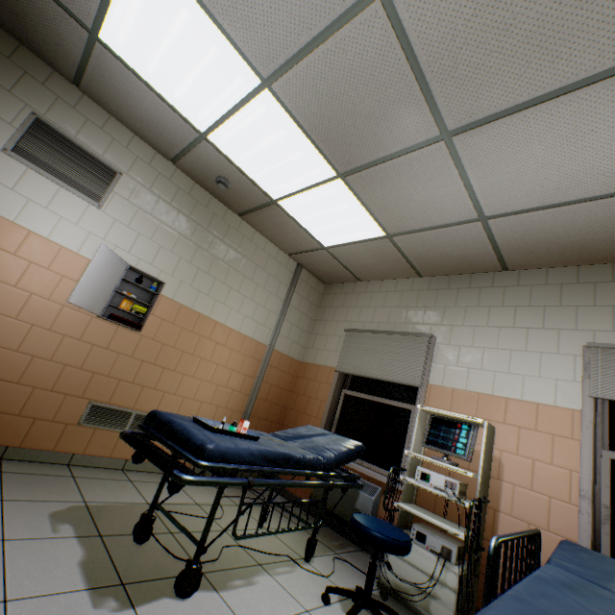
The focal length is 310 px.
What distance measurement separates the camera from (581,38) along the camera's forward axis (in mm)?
1581

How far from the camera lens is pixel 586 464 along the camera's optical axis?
8.10 ft

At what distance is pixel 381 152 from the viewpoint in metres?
2.58

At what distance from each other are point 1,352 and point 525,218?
470 centimetres

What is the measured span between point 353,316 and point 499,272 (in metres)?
2.01

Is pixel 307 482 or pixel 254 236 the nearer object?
pixel 307 482

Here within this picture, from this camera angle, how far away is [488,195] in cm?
265

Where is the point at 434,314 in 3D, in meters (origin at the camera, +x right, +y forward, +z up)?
(1.62, 3.90, -0.09)

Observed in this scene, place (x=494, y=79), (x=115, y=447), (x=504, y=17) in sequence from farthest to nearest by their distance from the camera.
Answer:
(x=115, y=447) > (x=494, y=79) > (x=504, y=17)

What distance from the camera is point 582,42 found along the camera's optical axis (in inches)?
62.7

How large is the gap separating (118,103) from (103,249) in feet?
4.84

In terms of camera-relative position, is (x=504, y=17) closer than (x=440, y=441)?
Yes

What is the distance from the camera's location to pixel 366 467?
3721mm

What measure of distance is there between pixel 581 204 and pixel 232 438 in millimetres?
3222

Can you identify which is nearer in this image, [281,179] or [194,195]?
[281,179]

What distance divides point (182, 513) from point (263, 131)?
345cm

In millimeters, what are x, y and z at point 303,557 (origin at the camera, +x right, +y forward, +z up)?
(-37, 2625, -2137)

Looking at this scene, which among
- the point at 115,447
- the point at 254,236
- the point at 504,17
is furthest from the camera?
the point at 254,236

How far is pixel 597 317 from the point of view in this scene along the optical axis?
285cm

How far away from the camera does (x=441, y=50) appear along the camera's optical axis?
1.81 meters

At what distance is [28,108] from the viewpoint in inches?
107

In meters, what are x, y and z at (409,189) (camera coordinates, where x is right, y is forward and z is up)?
(0.95, 2.87, 1.10)

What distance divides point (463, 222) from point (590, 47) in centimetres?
155
